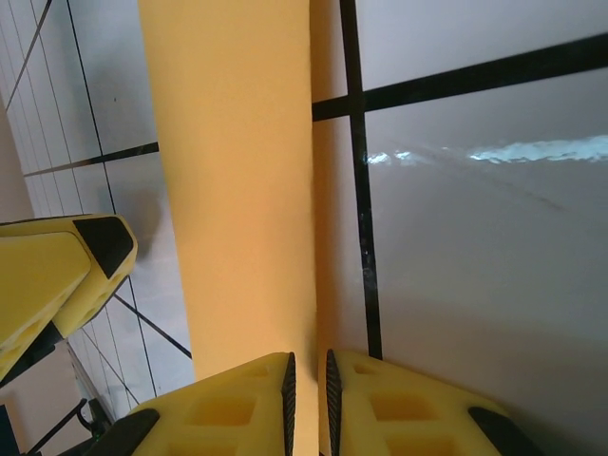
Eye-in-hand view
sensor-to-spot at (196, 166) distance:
0.13 meters
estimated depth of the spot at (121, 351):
0.32 meters
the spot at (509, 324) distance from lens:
0.06 meters
